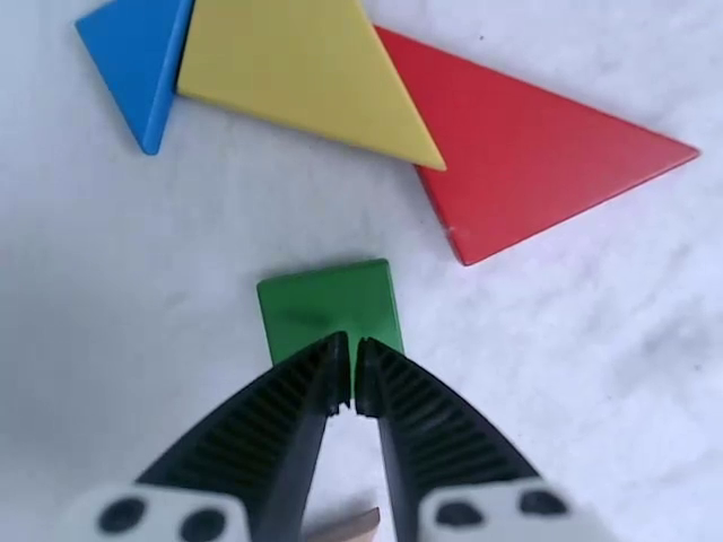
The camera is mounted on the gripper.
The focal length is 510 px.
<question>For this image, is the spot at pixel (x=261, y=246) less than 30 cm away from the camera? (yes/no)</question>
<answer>Yes</answer>
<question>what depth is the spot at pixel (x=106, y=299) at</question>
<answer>13.5 cm</answer>
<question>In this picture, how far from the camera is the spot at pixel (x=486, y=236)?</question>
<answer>13.2 cm</answer>
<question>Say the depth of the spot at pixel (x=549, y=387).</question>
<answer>14.7 cm</answer>
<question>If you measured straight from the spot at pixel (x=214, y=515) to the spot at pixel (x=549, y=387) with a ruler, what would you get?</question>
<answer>10.5 cm</answer>
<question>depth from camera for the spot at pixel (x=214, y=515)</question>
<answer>7.1 cm</answer>
